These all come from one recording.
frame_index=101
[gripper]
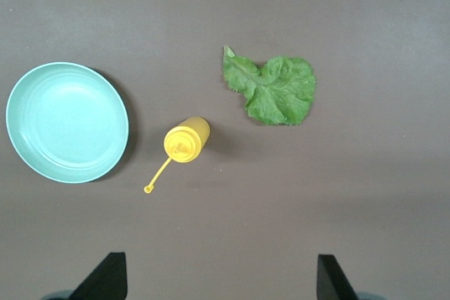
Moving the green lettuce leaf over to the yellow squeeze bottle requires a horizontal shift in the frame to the left.
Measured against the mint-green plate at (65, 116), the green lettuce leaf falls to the right in the image.
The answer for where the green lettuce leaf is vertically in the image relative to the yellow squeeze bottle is up.
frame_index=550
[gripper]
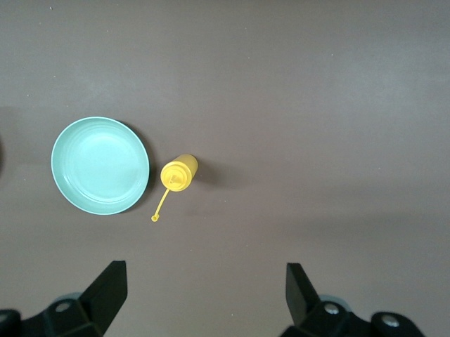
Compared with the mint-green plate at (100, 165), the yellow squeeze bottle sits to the right in the photo.
